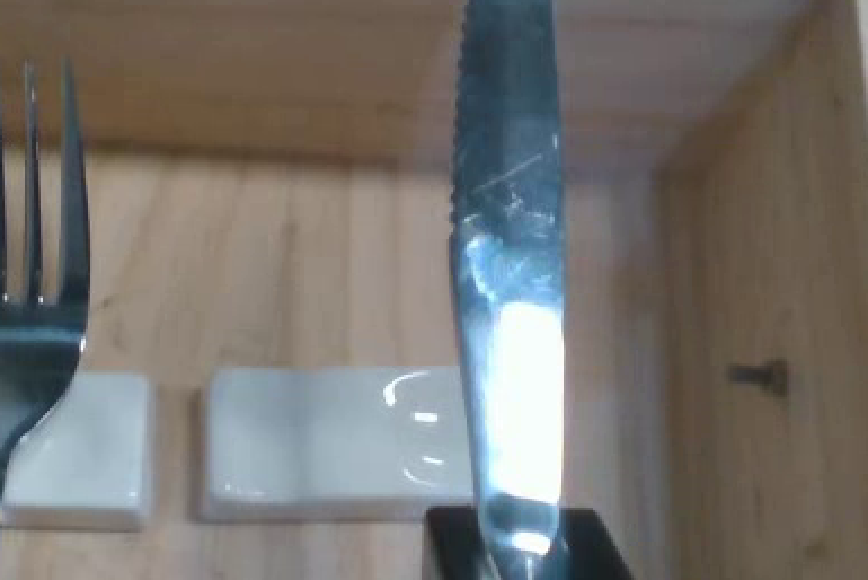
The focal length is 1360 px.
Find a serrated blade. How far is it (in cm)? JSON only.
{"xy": [506, 247], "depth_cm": 17.5}
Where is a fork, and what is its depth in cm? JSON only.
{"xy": [10, 353], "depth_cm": 29.5}
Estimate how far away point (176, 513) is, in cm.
30.8
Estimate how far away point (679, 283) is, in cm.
33.0
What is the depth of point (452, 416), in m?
0.299
